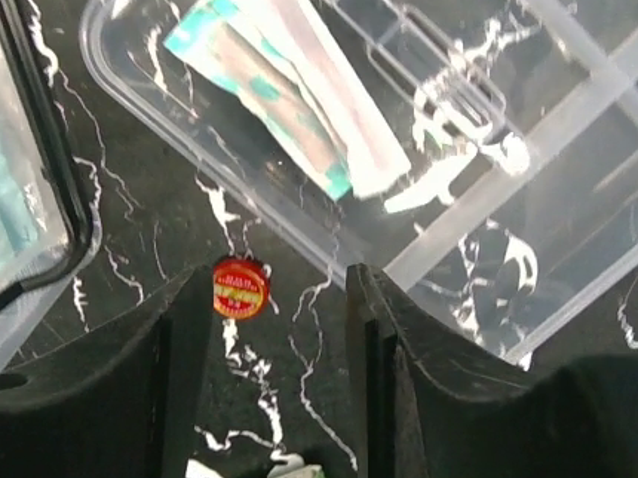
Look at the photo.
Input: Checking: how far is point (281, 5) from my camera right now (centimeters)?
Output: 19.2 centimeters
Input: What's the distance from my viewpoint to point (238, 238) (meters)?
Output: 0.242 meters
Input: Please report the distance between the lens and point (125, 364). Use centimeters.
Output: 8.3 centimeters
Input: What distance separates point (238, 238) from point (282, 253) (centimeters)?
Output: 1.9 centimeters
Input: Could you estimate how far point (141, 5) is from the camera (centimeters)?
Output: 20.6 centimeters
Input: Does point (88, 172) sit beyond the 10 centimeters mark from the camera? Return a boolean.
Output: true
